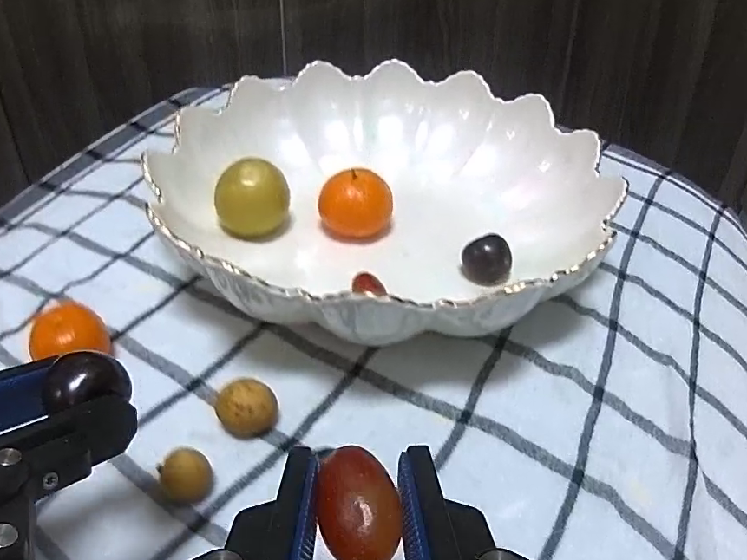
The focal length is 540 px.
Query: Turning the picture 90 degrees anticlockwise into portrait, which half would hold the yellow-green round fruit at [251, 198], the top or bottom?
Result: bottom
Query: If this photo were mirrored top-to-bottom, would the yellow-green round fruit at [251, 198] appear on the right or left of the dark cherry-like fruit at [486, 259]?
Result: left
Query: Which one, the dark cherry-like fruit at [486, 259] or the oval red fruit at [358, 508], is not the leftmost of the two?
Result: the dark cherry-like fruit
